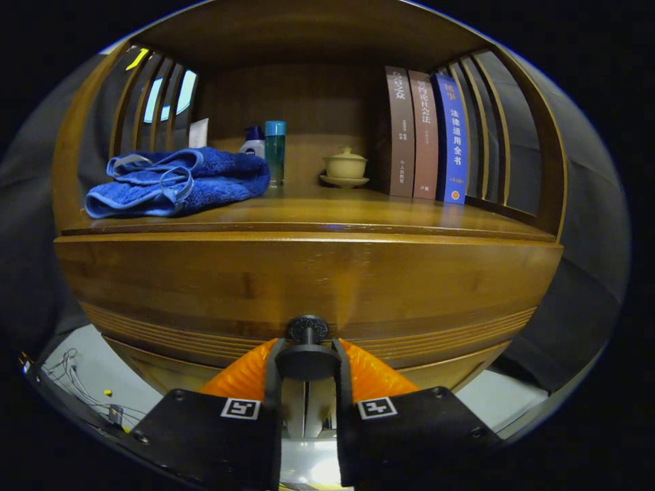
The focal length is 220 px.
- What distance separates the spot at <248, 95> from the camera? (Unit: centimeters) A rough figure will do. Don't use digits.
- thirty-six centimetres
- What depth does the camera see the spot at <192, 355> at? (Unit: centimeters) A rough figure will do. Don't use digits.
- thirteen centimetres
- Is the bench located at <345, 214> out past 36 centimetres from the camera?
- no
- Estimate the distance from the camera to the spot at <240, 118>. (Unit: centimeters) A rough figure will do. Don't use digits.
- thirty-eight centimetres
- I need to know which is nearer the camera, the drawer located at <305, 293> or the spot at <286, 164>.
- the drawer located at <305, 293>
